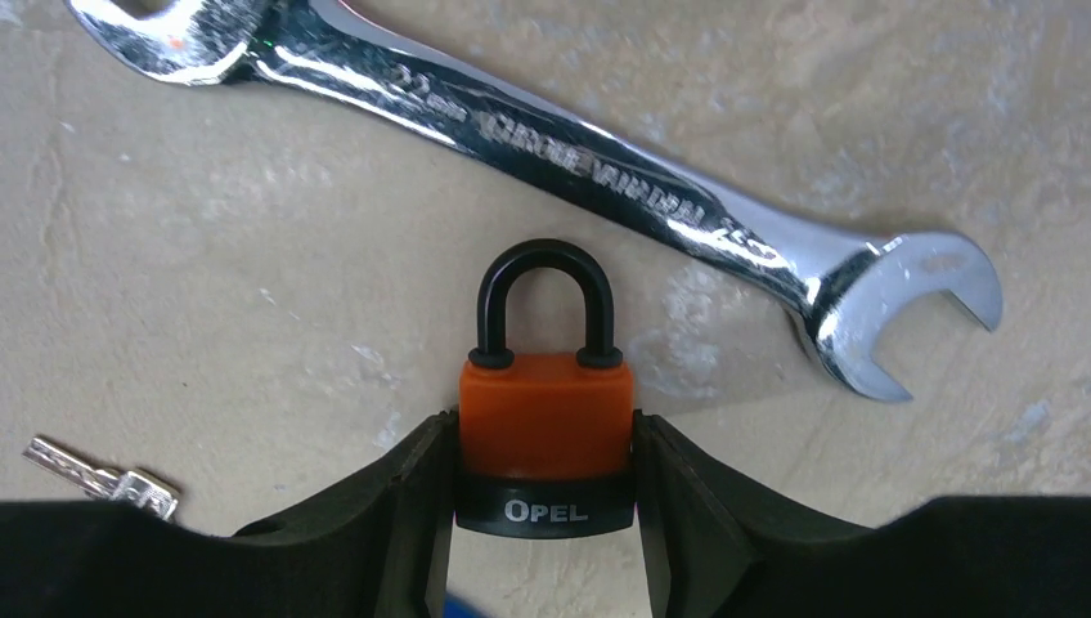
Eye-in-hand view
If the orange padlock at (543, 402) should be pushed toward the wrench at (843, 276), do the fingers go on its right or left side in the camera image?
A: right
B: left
B
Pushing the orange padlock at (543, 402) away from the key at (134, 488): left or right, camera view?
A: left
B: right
B
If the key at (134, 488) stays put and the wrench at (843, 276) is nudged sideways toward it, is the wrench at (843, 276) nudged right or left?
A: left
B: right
A
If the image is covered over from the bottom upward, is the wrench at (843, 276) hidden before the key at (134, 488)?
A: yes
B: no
B
